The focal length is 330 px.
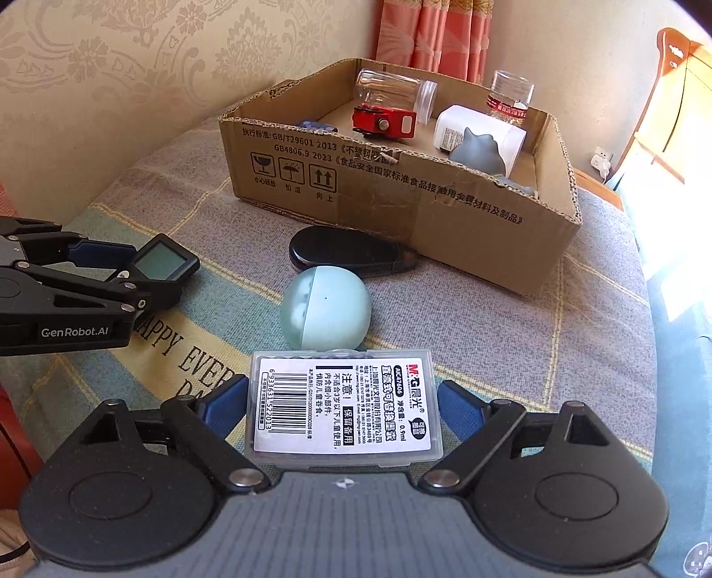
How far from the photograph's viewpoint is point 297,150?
0.197m

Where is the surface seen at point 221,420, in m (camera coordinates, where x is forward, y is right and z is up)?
(0.108, -0.044, -0.041)

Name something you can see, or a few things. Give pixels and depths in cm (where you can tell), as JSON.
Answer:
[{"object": "clear plastic jar", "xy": [392, 96]}, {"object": "clear plastic refill case", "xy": [343, 409]}, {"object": "black oval case", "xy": [343, 251], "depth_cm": 21.6}, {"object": "white bottle", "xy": [479, 129]}, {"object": "water bottle", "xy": [510, 98]}, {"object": "mint-green rounded case", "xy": [325, 309], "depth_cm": 17.8}]

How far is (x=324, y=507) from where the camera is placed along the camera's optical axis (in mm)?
49

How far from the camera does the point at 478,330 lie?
20.0 cm

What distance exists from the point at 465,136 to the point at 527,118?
0.550 ft

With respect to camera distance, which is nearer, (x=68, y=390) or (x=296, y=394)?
(x=296, y=394)

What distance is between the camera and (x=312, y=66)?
0.529 metres

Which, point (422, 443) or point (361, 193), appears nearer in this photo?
point (422, 443)

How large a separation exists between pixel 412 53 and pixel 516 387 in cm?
84.7

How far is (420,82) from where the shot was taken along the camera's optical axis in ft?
0.992

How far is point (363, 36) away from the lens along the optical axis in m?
0.625

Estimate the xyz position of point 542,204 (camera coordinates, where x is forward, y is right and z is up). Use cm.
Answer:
(15.4, 11.0, 5.6)

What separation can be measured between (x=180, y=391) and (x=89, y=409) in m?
0.069

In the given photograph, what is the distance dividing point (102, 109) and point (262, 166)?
219mm

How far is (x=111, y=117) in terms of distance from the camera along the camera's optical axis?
24.6 cm

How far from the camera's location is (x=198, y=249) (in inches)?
9.11

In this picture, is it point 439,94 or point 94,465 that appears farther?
point 439,94
